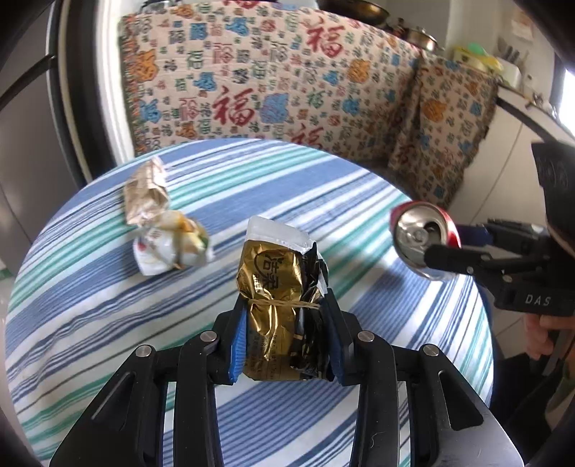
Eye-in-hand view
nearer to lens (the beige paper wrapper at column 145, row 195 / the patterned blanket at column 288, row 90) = beige paper wrapper
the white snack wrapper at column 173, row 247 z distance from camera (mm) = 158
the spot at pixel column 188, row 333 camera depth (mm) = 143
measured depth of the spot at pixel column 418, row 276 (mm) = 201
